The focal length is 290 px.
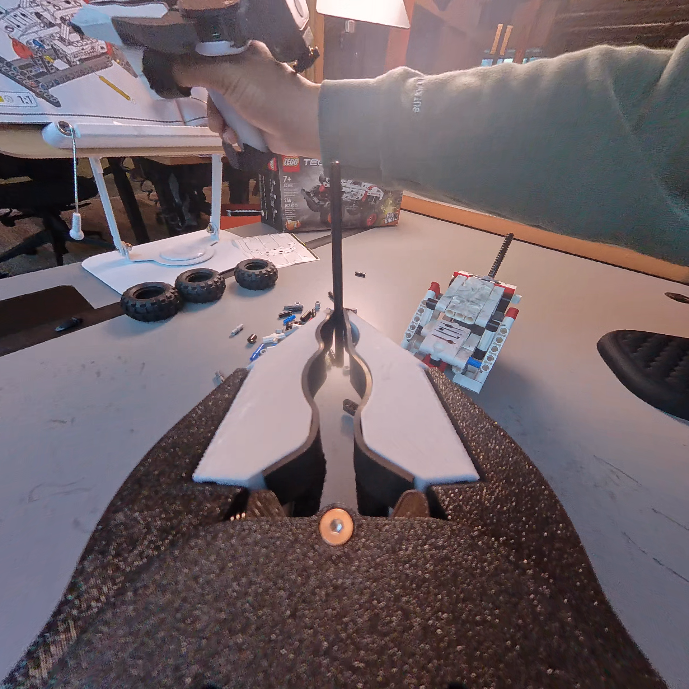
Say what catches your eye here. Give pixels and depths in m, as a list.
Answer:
- grey table (112,410): 0.226 m
- thin black axle rod (336,238): 0.124 m

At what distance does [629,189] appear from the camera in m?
0.19

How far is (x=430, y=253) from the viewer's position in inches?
21.01

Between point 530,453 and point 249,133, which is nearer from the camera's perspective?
point 530,453

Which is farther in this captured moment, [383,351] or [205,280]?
[205,280]

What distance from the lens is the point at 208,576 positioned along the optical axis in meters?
0.05

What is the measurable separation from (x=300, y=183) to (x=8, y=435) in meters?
0.50

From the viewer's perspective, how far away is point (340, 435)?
0.733 feet

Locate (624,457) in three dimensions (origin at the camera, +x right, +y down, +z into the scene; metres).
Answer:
(0.219, 0.088, 0.226)

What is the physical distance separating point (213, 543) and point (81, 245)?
276.2cm

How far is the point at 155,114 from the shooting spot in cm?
31.4

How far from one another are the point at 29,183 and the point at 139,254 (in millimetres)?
1917

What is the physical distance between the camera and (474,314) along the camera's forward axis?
22.0 centimetres

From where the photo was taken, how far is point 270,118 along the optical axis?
0.830 ft

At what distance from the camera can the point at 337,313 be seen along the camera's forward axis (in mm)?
136

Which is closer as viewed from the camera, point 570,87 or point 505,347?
point 570,87

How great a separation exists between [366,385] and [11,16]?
426 millimetres

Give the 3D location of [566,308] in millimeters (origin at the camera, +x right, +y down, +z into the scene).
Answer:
(312, -51, 407)
